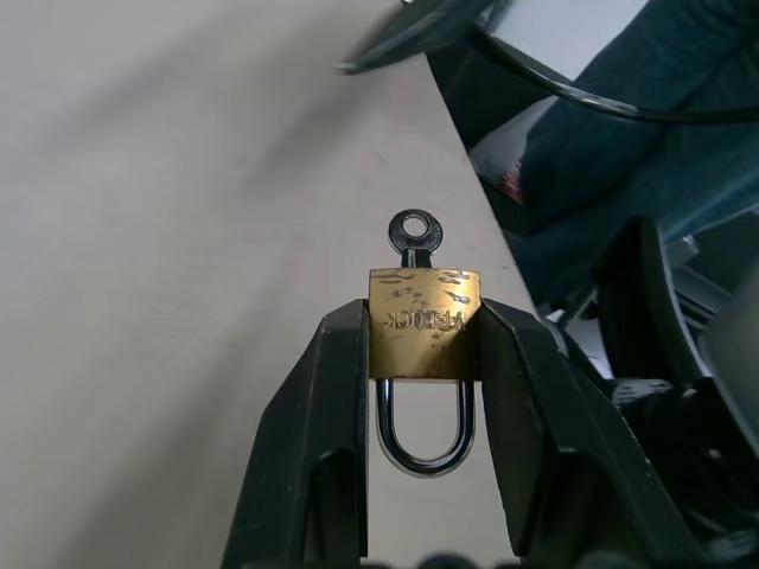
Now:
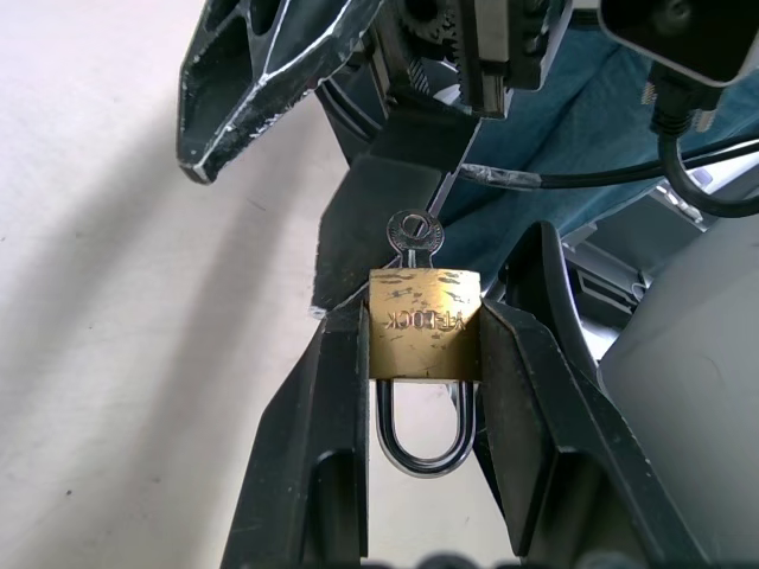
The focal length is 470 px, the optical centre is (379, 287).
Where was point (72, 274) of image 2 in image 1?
[231, 188]
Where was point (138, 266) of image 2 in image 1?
[280, 191]
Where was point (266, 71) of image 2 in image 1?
out of view
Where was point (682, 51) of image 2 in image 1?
out of view
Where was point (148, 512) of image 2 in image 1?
hidden
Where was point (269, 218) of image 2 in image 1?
[387, 171]
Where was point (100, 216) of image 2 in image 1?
[252, 149]
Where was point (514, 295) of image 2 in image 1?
[605, 294]
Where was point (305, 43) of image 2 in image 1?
out of view
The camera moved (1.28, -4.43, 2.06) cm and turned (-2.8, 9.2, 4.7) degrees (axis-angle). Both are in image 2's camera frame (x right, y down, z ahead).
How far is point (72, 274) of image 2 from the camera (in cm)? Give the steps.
Same point in image 1: (231, 188)
Lens distortion: small
Without the rotation = (231, 188) rotated by (2.8, -9.2, -4.7) degrees = (131, 173)
Shift in y = 173 - 274 = -101 px
Pixels from centre = 173 - 287 = -114 px
Depth = (focal length * move down - pixels from centre * move ahead) / shift = (470 * (-4.43) - (-114) * 2.06) / (-101) = (-2082.1 - (-234.84)) / (-101) = -1847.26 / (-101) = 18.3 cm
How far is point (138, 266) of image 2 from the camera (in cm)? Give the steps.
Same point in image 1: (280, 191)
Lens distortion: small
Without the rotation = (280, 191) rotated by (2.8, -9.2, -4.7) degrees = (187, 174)
Shift in y = 174 - 266 = -92 px
Pixels from centre = 174 - 287 = -113 px
Depth = (focal length * move down - pixels from centre * move ahead) / shift = (470 * (-4.43) - (-113) * 2.06) / (-92) = (-2082.1 - (-232.78)) / (-92) = -1849.32 / (-92) = 20.1 cm
